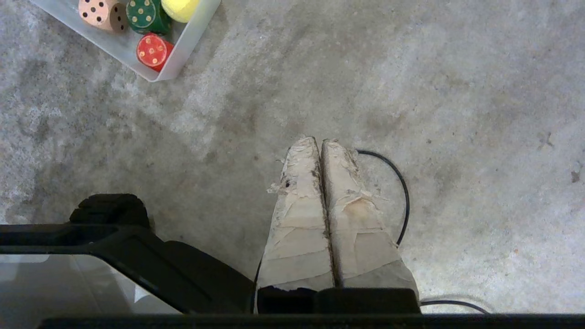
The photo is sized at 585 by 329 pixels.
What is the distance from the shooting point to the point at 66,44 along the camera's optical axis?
19.82 inches

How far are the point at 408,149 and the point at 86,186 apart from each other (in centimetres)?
59.1

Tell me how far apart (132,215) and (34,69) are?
1.035ft

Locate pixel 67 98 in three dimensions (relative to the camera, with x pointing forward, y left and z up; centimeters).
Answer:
(51.9, 40.1, 12.2)

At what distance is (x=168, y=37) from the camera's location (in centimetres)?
47.7

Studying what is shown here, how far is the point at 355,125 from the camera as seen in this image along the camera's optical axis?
0.50 metres

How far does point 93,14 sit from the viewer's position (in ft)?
1.45

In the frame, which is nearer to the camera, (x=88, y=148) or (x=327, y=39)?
(x=327, y=39)

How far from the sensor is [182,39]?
1.452 feet

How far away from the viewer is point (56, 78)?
514 mm

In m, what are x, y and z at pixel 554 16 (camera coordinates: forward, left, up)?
(0.458, -0.414, 0.238)

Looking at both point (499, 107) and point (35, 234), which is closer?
point (35, 234)

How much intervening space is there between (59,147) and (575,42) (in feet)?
2.95

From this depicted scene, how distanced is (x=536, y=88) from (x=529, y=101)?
23mm

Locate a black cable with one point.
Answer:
(402, 183)

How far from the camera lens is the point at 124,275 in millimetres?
294

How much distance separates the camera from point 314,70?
490mm
